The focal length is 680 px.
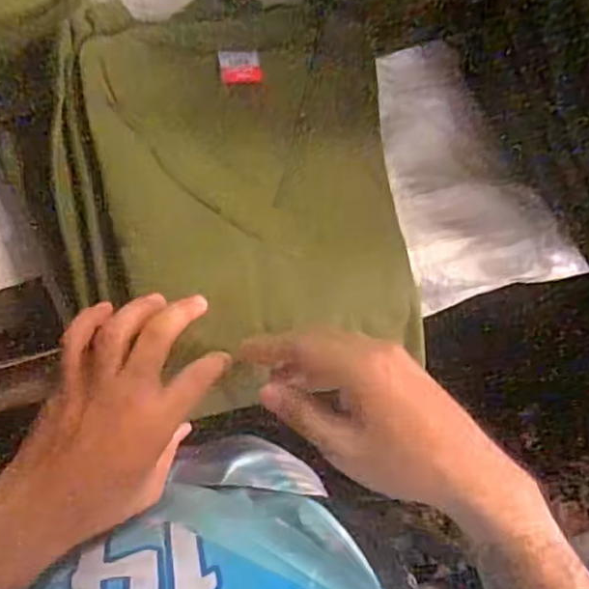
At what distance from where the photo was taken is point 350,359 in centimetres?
39.4

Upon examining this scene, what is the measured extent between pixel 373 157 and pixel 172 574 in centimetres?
34.6

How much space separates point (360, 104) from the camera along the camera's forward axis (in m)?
0.558

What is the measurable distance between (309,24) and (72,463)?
37.5cm

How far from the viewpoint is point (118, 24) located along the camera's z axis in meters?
0.500

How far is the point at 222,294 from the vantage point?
48.3 centimetres

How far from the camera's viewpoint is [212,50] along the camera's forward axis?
1.698 ft

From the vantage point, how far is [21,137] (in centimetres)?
49.3

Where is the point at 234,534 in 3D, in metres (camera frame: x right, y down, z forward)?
(-0.038, 0.152, 0.413)

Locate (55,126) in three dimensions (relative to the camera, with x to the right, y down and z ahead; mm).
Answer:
(-166, -115, 476)

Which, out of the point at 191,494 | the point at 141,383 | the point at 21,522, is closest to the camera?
the point at 21,522

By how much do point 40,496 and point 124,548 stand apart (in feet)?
0.198

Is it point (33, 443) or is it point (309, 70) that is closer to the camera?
point (33, 443)

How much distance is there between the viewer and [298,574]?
0.388 metres

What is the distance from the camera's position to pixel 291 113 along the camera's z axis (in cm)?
53.6

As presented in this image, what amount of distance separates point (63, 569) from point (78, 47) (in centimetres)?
34.6

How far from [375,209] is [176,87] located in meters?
0.173

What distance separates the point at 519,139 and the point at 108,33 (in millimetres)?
324

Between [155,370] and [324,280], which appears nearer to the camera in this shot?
[155,370]

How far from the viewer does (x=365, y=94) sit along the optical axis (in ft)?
1.842

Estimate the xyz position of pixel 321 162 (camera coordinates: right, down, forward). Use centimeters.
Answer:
(1.8, -9.6, 53.8)

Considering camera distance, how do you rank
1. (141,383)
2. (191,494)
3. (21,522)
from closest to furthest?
(21,522) < (141,383) < (191,494)

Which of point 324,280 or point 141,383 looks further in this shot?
point 324,280
